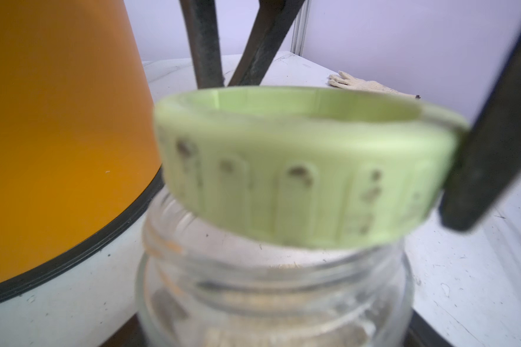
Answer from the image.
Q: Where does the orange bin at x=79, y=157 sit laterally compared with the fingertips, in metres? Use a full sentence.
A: The arm's lateral step to align the jaws with the orange bin at x=79, y=157 is 0.120 metres to the left.
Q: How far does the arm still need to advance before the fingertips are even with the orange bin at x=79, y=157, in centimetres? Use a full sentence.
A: The forward distance from the fingertips along the gripper's pointing direction to the orange bin at x=79, y=157 is 4.9 centimetres.
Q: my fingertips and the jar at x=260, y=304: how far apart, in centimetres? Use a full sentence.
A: The gap between the jaw tips and the jar at x=260, y=304 is about 2.1 centimetres.
